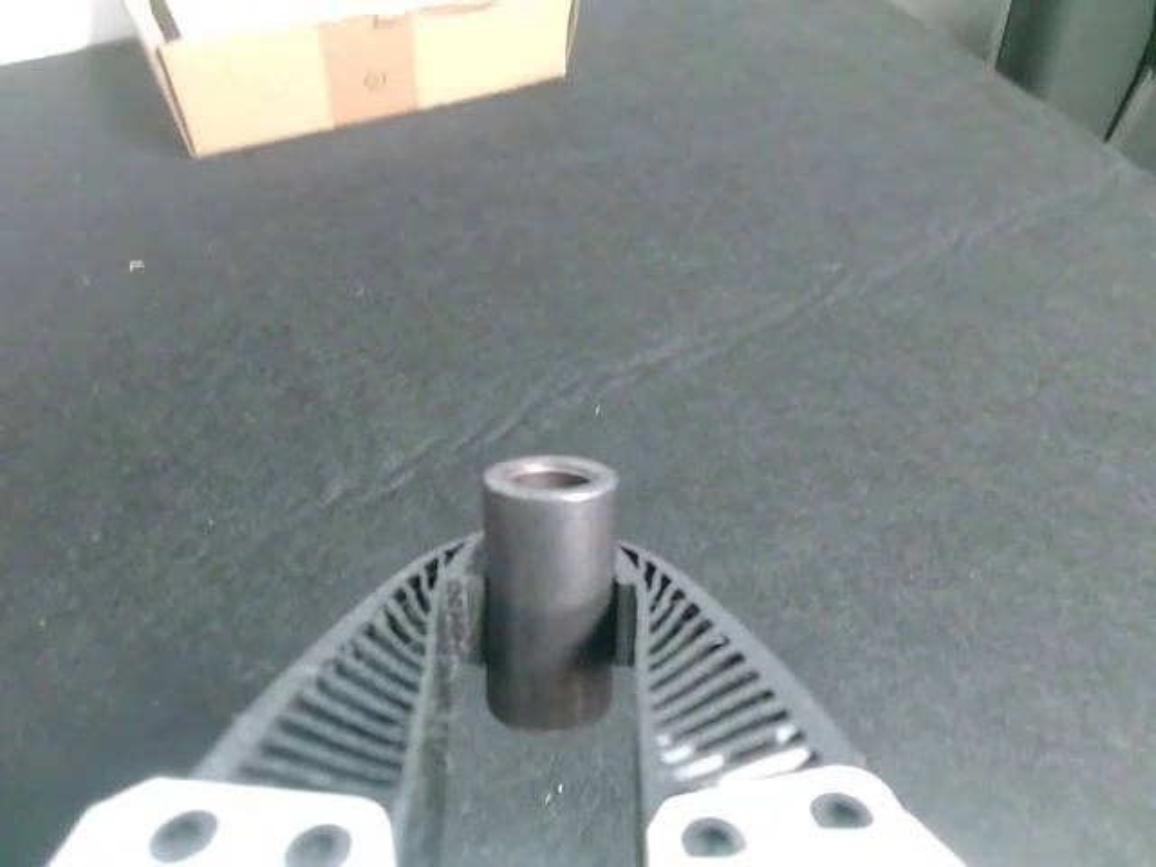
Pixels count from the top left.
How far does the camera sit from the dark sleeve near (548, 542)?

roughly 115 mm

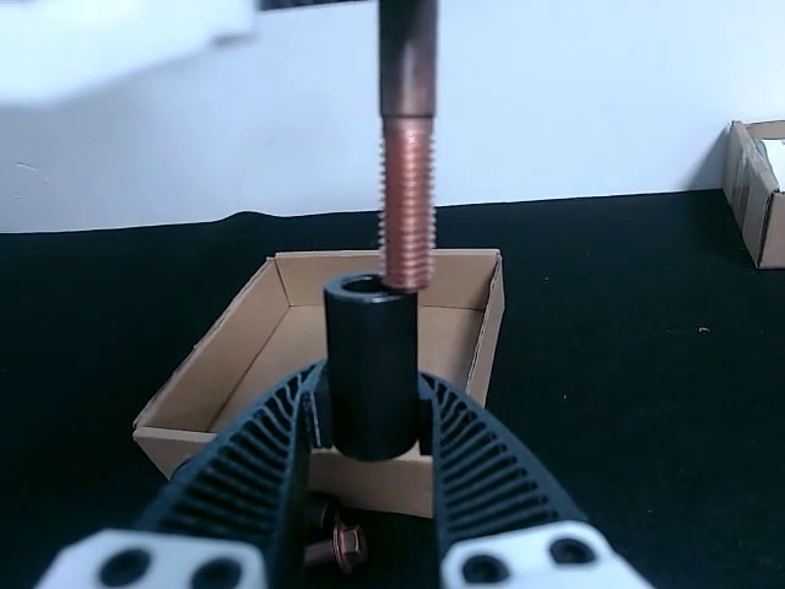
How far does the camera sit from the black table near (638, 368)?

roughly 292 mm

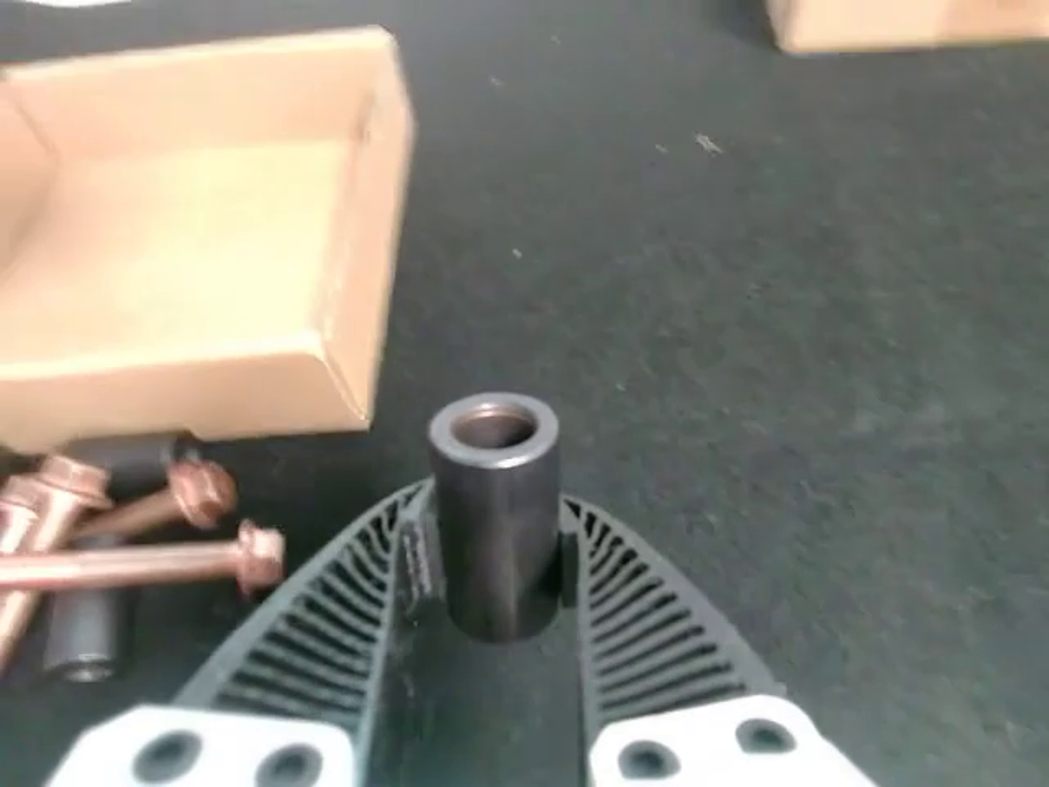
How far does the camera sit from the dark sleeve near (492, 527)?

roughly 118 mm

